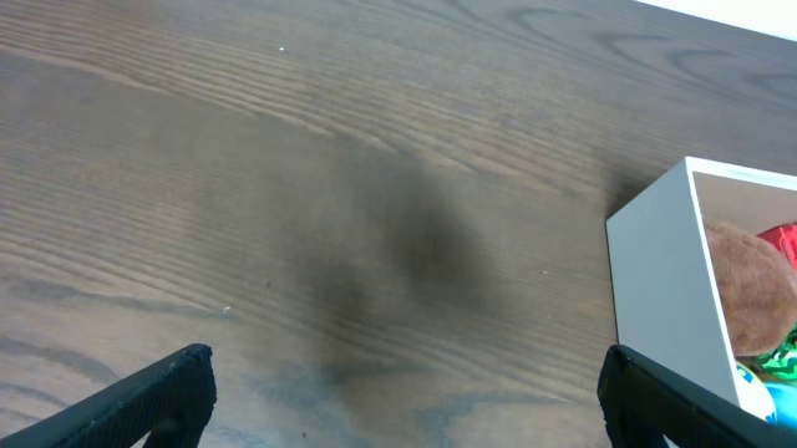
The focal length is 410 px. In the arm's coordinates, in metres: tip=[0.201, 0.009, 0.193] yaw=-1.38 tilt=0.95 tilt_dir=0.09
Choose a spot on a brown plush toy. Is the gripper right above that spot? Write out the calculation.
Brown plush toy: pixel (754, 271)
Where the gripper would land: (359, 413)
Offset right in the image ~ 0.257 m
Offset up in the image ~ 0.084 m
Image right, in the arm's axes = (cos(yaw), sin(yaw)) = (cos(-1.38), sin(-1.38)) = (0.190, -0.982)
Image up, in the arm's axes = (-sin(yaw), cos(yaw)) = (0.982, 0.190)
Move = offset right * image right + offset up * image up = 0.257 * (0.190, -0.982) + 0.084 * (0.982, 0.190) = (0.131, -0.236) m
Target = tip + move = (0.201, 0.009) + (0.131, -0.236) = (0.332, -0.227) m
Distance to move = sqrt(0.131**2 + (-0.236)**2) = 0.270 m
Lined up (within 0.02 m)? 0.270 >= 0.02, so no
